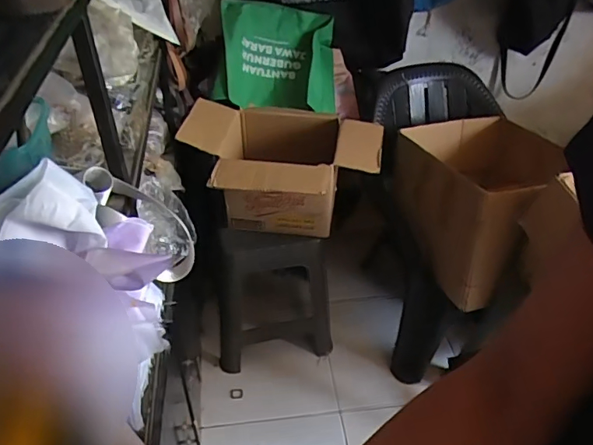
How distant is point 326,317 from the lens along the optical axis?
1418 millimetres

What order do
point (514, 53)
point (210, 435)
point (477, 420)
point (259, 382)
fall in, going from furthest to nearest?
point (514, 53), point (259, 382), point (210, 435), point (477, 420)

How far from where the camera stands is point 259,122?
1.284 m

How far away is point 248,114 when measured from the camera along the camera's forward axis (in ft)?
4.194

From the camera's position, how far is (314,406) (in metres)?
1.412

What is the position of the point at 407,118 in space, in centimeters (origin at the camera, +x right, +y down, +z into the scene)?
(36.9, -34.6, 163.3)

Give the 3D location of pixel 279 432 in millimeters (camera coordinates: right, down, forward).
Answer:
(-46, 577, 1350)

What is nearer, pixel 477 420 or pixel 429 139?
pixel 477 420

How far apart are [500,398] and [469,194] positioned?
103.2 cm

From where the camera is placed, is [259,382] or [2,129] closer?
[2,129]

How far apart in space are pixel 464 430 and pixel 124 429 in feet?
1.049

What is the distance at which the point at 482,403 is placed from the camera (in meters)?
0.314

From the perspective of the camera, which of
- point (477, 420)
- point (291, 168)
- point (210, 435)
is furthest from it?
point (210, 435)

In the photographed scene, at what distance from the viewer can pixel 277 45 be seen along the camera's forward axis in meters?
1.505

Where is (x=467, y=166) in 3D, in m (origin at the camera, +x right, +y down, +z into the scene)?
(0.515, -0.168, 1.481)

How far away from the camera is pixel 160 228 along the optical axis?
2.851 feet

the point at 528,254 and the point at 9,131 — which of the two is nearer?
the point at 9,131

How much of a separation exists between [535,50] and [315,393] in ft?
4.737

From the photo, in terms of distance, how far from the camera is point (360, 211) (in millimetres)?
1817

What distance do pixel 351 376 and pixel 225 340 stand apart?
405 mm

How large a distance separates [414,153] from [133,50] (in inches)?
32.52

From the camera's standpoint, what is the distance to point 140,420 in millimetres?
544

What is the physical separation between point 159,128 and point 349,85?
0.746m
